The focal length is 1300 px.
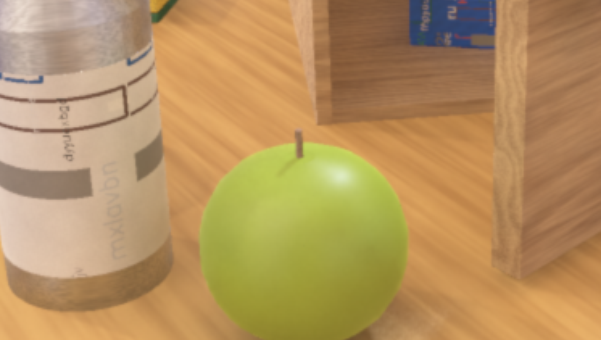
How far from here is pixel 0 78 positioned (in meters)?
0.452

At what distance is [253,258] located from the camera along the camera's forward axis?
428mm

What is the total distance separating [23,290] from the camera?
19.50 inches

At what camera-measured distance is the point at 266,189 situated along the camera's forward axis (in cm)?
43.4

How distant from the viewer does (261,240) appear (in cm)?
42.7

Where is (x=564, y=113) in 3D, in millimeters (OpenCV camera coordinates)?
(97, -21, 478)

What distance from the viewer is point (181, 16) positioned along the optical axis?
2.536 ft

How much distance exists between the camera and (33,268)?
1.594 ft

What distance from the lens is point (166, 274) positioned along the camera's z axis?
510 millimetres

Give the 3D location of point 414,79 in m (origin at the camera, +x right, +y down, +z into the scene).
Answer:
(0.058, -0.045, 0.654)

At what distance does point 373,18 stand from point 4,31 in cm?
32.9

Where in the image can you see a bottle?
(70,100)
